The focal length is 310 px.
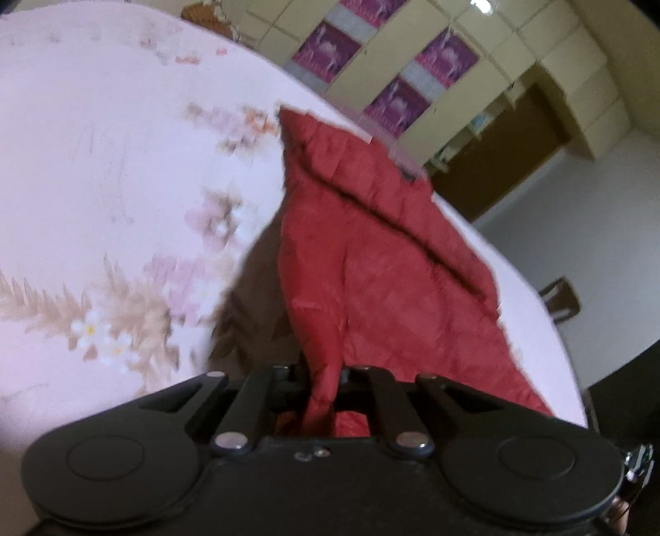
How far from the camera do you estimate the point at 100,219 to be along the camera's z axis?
144 millimetres

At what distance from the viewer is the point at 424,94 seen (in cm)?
209.9

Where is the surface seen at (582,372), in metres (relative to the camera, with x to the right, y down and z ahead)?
(1.944, 0.692, 1.650)

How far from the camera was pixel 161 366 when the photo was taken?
0.130 m

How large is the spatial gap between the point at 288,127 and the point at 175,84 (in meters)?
0.165

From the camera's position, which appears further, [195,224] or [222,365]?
[195,224]

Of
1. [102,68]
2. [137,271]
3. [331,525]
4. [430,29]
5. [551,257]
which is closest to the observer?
[331,525]

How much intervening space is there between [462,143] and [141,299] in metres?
3.320

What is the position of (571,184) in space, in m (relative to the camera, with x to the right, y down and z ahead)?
(2.604, -1.013, 2.386)

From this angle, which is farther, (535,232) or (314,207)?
(535,232)

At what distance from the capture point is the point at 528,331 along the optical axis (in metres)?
0.633

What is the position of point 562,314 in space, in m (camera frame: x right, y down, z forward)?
(1.951, 0.280, 1.985)

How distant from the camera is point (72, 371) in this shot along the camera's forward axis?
0.098 meters

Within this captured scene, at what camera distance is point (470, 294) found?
427 mm

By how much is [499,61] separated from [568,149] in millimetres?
1578

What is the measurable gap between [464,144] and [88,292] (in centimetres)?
335.8

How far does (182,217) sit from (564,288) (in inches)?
111.00

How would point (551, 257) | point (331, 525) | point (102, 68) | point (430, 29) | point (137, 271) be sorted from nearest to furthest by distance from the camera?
point (331, 525) → point (137, 271) → point (102, 68) → point (430, 29) → point (551, 257)

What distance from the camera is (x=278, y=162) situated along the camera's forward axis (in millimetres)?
315

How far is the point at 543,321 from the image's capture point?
840mm

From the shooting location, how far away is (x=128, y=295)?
0.137 m

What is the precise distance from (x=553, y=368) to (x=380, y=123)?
7.485 feet

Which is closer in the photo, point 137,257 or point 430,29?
point 137,257
